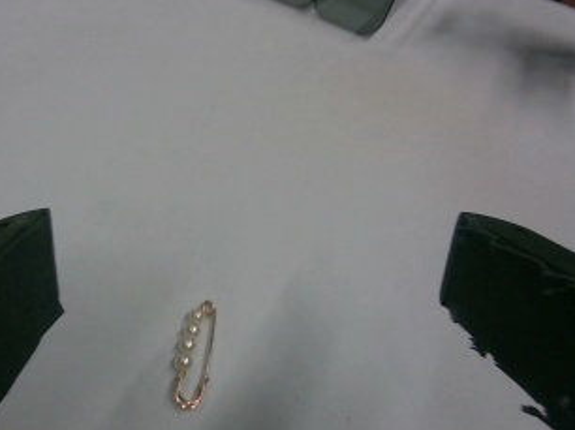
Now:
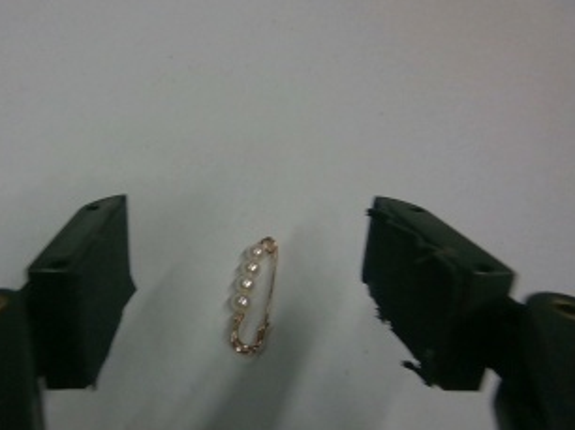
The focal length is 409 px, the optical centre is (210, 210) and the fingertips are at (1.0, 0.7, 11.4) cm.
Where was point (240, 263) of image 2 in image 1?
[182, 326]
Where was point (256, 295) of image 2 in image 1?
[196, 354]
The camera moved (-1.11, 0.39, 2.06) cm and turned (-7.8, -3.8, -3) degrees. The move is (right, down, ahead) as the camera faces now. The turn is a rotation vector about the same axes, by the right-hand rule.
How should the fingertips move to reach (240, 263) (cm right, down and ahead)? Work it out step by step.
Same point in image 1: (182, 326)
Lens distortion: small
Without the rotation = (182, 326) rotated by (7.8, 3.8, 3) degrees = (205, 267)
Shift in x = 205 - 240 = -35 px
Pixels from centre = 205 - 210 = -5 px
Depth = (focal length × move right - pixels from centre × move ahead) / shift = (409 × (-1.11) - (-5) × 2.06) / (-35) = (-453.99 - (-10.3)) / (-35) = -443.69 / (-35) = 12.7 cm
Right of the camera = (x - centre x) × depth / focal length = (240 - 210) × 12.7 / 409 = 0.9 cm
Down from the camera = (y - centre y) × depth / focal length = (263 - 210) × 12.7 / 409 = 1.6 cm
From the fingertips = (right, down, depth) - fingertips = (0.9, 1.6, 12.7) - (1.0, 0.7, 11.4) = (-0.1, 0.9, 1.3) cm
Would closing now pinch that exact spot? maybe
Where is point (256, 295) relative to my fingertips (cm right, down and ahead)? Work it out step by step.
Same point in image 1: (196, 354)
Lens distortion: small
Without the rotation = (196, 354) rotated by (7.8, 3.8, 3) degrees = (217, 294)
Shift in x = 217 - 256 = -39 px
Pixels from centre = 217 - 210 = 7 px
Depth = (focal length × move right - pixels from centre × move ahead) / shift = (409 × (-1.11) - 7 × 2.06) / (-39) = (-453.99 - 14.42) / (-39) = -468.41 / (-39) = 12.0 cm
Right of the camera = (x - centre x) × depth / focal length = (256 - 210) × 12.0 / 409 = 1.3 cm
Down from the camera = (y - centre y) × depth / focal length = (295 - 210) × 12.0 / 409 = 2.5 cm
From the fingertips = (right, down, depth) - fingertips = (1.3, 2.5, 12.0) - (1.0, 0.7, 11.4) = (0.3, 1.8, 0.6) cm
Would closing now pinch that exact spot? no
